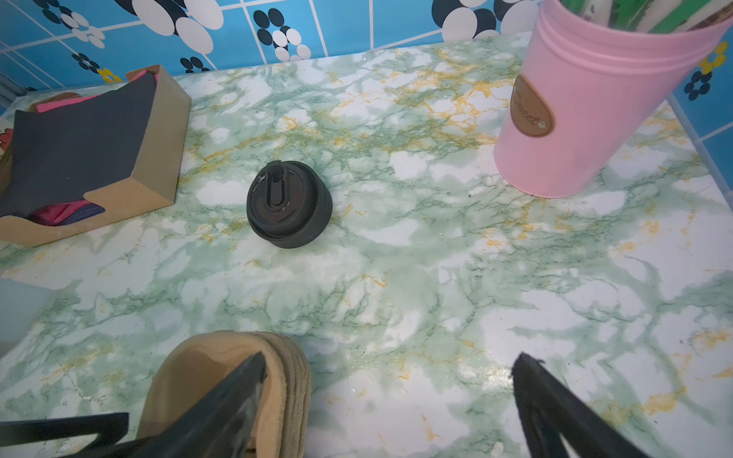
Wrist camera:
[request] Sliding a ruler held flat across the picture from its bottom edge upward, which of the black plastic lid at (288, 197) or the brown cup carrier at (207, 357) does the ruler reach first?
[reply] the brown cup carrier
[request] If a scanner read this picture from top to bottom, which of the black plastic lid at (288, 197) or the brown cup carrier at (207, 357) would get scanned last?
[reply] the brown cup carrier
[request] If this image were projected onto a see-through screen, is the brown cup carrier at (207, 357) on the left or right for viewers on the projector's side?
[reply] left
